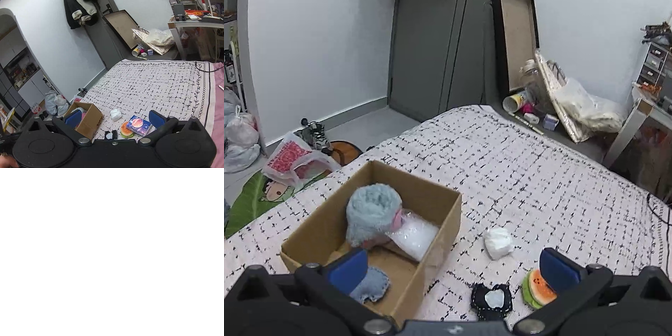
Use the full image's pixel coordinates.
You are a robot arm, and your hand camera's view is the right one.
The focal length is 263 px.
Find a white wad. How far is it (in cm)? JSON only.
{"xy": [498, 243], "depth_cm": 38.2}
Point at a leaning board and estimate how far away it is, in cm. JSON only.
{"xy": [516, 37], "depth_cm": 86.1}
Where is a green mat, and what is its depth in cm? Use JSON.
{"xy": [257, 195], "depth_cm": 94.8}
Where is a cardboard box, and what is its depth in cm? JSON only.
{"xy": [447, 224], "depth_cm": 31.9}
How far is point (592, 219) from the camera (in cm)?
48.7
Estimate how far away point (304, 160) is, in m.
1.014
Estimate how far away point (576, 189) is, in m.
0.554
